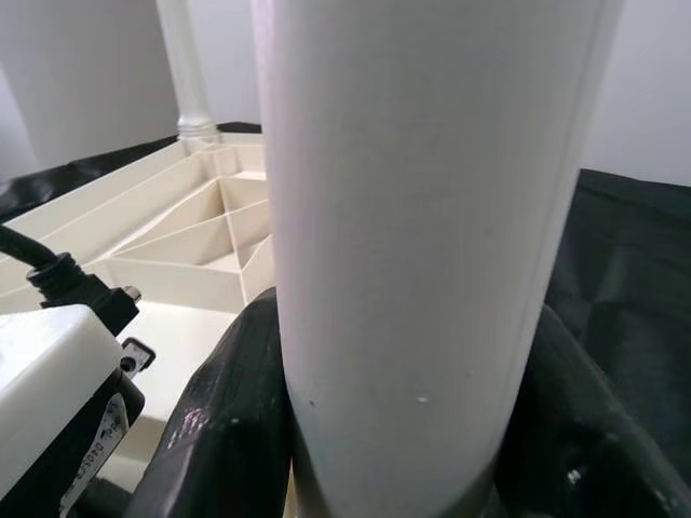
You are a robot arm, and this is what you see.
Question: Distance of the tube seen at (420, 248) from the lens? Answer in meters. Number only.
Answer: 0.051

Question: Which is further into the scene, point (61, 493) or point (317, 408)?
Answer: point (61, 493)

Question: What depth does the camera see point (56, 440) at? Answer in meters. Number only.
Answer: 0.095

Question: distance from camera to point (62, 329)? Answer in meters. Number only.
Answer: 0.098

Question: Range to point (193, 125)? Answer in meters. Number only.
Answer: 0.554

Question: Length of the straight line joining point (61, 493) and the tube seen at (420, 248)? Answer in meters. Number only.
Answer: 0.101

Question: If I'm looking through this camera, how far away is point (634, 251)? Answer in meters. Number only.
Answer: 0.384

